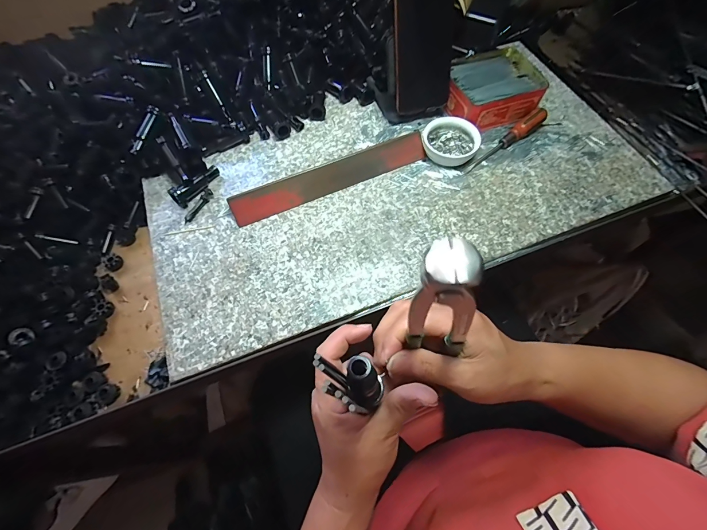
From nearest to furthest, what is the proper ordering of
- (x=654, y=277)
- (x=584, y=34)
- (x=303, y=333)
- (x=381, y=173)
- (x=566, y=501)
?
(x=566, y=501) → (x=303, y=333) → (x=381, y=173) → (x=584, y=34) → (x=654, y=277)

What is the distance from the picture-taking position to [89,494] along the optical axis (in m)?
0.80

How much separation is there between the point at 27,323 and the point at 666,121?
88.5 centimetres

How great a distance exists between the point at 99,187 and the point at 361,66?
405 millimetres

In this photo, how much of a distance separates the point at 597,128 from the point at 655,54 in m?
0.18

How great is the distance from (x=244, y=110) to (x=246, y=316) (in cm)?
30.9

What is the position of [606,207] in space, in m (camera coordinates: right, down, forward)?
(0.319, -0.072, 0.412)

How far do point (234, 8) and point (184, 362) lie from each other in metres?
0.49

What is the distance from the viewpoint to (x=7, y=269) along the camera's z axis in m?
0.35

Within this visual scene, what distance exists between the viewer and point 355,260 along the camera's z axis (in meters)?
0.38

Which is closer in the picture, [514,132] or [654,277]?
[514,132]

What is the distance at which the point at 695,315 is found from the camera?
3.578 feet

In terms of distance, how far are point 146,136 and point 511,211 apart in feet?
1.52

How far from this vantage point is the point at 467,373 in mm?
230

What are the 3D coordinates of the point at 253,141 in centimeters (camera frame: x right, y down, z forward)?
(-14.2, -17.6, 46.8)

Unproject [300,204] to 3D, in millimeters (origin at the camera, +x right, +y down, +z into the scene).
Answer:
(-66, -75, 409)

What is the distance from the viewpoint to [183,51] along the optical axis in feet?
1.48

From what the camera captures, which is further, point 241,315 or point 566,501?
point 241,315

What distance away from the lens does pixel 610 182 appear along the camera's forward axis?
431 mm

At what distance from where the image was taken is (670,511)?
0.625ft

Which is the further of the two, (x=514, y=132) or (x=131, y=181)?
(x=514, y=132)

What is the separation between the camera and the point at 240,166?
1.468 ft

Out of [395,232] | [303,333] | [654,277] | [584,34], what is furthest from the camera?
[654,277]
